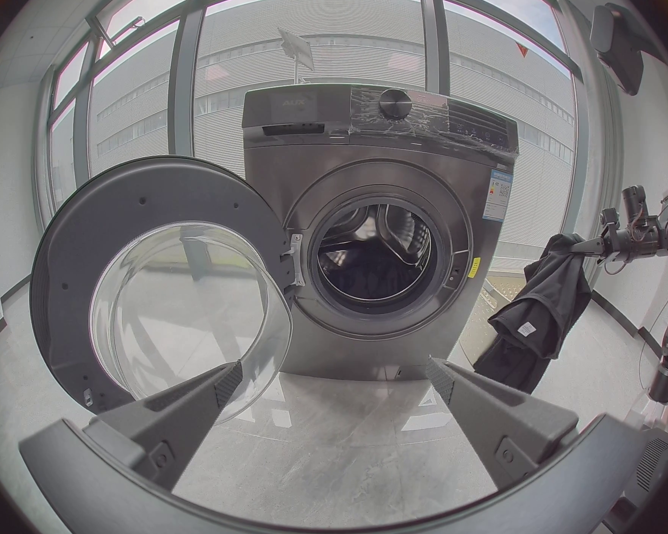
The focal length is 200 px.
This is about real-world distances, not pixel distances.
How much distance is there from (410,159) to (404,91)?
132 mm

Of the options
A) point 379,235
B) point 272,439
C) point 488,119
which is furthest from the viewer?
point 379,235

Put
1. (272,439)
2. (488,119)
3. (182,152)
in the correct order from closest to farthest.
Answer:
(488,119) → (272,439) → (182,152)

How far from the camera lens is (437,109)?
28.0 centimetres

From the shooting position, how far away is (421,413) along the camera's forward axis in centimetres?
52.6

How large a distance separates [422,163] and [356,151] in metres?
0.13

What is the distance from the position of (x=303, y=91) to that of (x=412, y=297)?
1.743ft

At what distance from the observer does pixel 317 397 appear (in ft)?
1.93

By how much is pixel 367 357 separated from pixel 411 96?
0.67m

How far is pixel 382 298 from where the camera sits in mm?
568

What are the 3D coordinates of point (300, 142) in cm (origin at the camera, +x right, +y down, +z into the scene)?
(-6.2, -23.6, 33.0)

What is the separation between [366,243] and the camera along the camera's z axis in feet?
2.26

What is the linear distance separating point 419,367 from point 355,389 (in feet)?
0.76

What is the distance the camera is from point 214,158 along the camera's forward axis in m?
1.01

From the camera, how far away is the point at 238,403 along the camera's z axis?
25.4 cm

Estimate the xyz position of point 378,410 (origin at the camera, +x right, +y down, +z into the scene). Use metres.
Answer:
(0.146, 0.469, 0.549)

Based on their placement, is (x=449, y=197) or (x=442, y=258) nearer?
(x=449, y=197)

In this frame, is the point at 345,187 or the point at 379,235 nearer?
the point at 345,187

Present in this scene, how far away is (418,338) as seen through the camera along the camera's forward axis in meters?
0.53

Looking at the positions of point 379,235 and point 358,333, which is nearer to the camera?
point 358,333

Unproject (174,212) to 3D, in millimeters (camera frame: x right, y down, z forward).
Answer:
(-193, -66, 191)

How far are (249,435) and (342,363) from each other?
370mm

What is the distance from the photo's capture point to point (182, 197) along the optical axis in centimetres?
19.4
